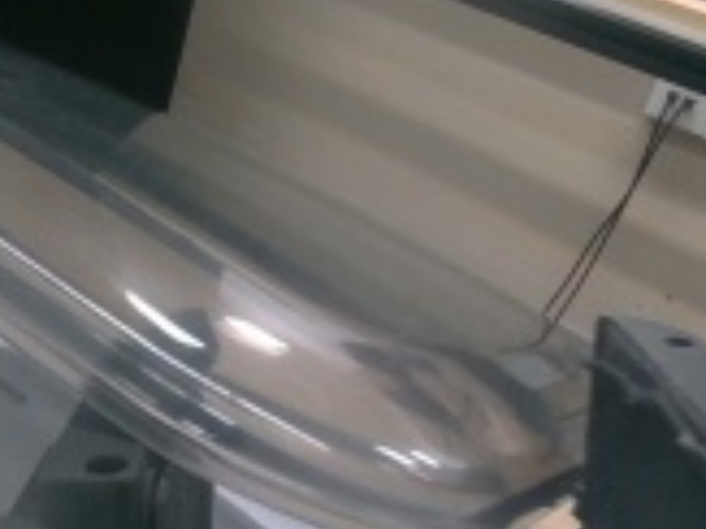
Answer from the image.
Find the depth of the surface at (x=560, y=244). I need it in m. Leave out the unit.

1.448

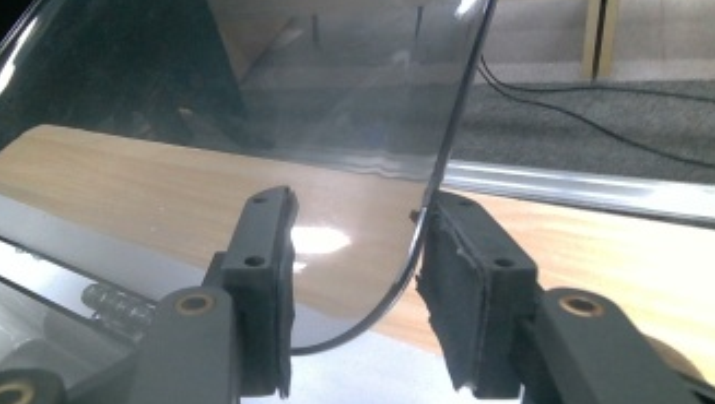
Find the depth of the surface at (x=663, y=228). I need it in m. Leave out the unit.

0.233

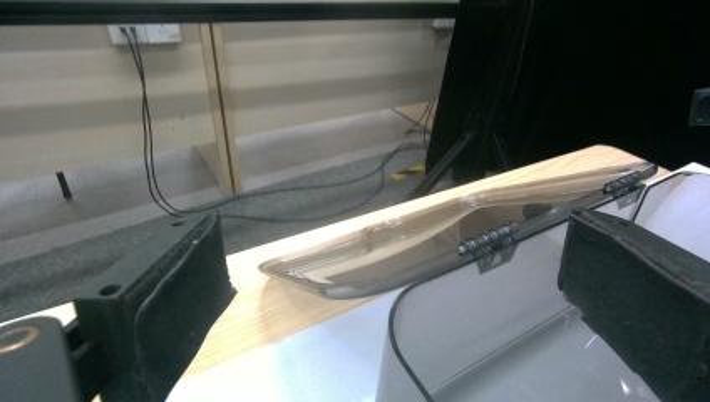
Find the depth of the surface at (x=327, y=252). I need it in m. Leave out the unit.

0.293

